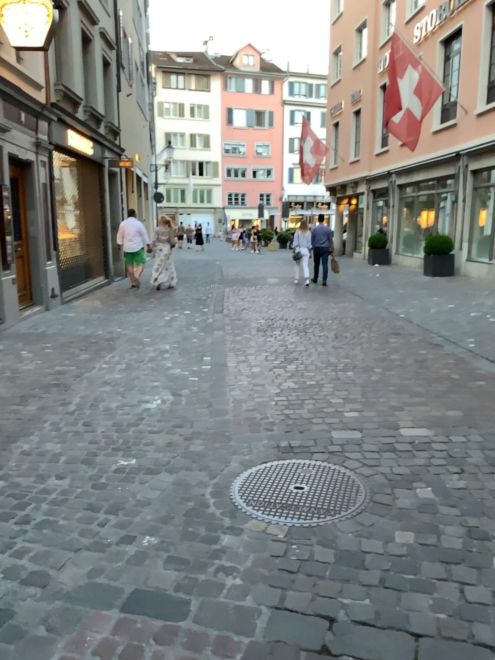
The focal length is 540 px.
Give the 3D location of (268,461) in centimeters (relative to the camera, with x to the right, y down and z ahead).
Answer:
(13, 82, 322)

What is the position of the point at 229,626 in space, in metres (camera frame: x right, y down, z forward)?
(-0.06, 1.03, 1.86)

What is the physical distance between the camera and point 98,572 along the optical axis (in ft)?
7.15

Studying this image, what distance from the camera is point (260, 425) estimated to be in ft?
12.6

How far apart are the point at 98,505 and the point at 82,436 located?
950 mm

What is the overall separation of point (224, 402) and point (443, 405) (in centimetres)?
169

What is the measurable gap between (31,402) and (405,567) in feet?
10.1

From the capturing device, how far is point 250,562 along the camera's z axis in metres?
2.22

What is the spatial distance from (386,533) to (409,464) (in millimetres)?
778

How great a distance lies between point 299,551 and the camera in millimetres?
2291

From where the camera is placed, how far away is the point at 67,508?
2654 millimetres

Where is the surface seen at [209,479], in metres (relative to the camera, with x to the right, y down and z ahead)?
(-0.21, 0.86, 2.99)

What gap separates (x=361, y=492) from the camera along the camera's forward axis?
2.80m

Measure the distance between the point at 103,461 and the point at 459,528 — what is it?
1.94 m

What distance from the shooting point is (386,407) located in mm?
4094

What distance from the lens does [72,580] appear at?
213 centimetres

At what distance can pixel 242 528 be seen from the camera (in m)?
2.48
